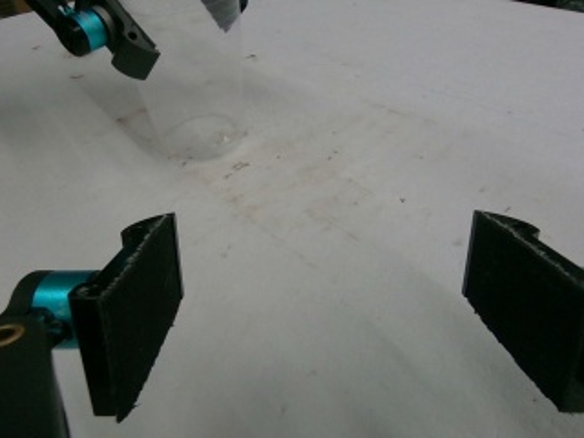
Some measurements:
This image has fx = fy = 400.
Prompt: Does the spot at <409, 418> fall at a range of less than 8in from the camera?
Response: Yes.

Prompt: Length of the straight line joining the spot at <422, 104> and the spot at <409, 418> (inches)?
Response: 7.3in.

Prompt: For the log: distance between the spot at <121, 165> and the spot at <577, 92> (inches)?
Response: 10.8in.

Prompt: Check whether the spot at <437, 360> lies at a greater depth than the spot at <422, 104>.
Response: No.

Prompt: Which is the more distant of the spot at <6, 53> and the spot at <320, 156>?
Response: The spot at <6, 53>.

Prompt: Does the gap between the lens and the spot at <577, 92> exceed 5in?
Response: Yes.

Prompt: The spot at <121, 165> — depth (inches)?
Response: 8.4in.

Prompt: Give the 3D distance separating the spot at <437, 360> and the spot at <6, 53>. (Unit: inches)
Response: 16.8in.

